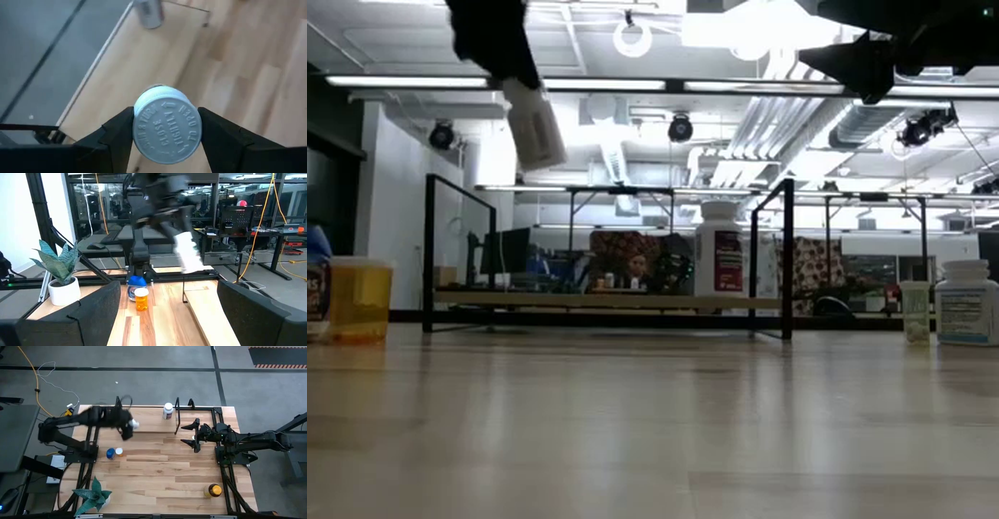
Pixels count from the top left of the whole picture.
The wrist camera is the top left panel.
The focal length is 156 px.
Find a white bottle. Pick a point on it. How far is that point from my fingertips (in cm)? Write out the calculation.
Where the fingertips would meet: at (168, 114), depth ≈ 11.0 cm
White bottle: at (165, 127), depth ≈ 9.2 cm
Ahead = object depth − fingertip depth = 9.2 − 11.0 = -1.8 cm
Right of the fingertips ≈ -0.4 cm
Down from the fingertips ≈ 0.5 cm
Distance = √(ahead² + right² + down²) = √((-1.8)² + (-0.4)² + 0.5²) = 1.9 cm
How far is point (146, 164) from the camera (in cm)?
32.3
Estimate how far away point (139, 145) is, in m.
0.095
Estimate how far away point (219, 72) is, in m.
0.366
